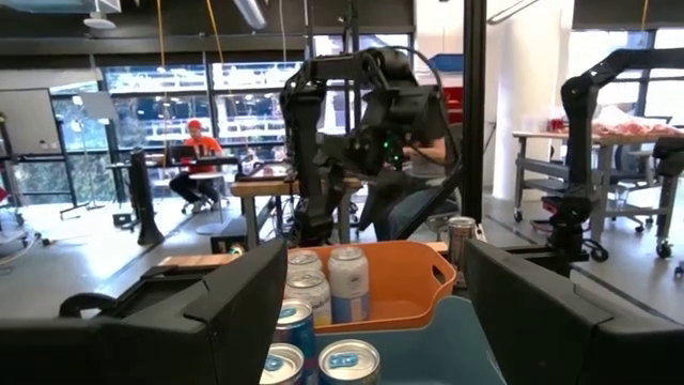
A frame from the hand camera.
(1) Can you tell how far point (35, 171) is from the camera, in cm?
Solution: 434.6 centimeters.
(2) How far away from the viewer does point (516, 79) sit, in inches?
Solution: 164.6 inches.
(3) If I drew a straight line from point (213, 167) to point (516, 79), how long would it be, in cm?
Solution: 374.3 centimeters.
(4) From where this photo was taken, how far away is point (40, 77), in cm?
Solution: 416.2 centimeters.
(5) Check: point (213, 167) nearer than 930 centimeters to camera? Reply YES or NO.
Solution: YES.
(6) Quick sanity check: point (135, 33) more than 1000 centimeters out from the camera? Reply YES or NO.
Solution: NO.
